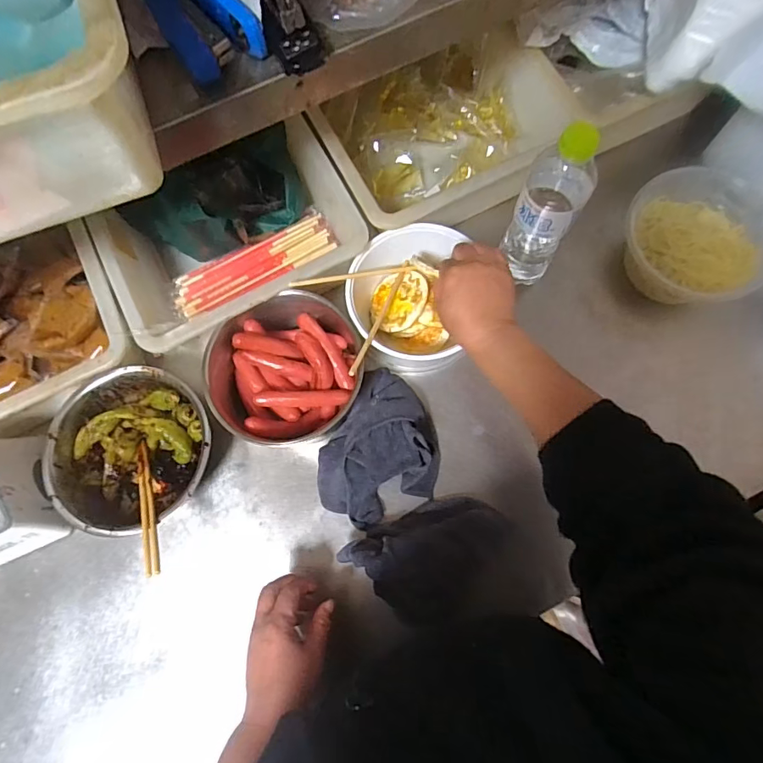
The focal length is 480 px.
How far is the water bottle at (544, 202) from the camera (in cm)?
52.0
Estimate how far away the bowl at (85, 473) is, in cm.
55.4
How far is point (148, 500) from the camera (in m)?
0.512
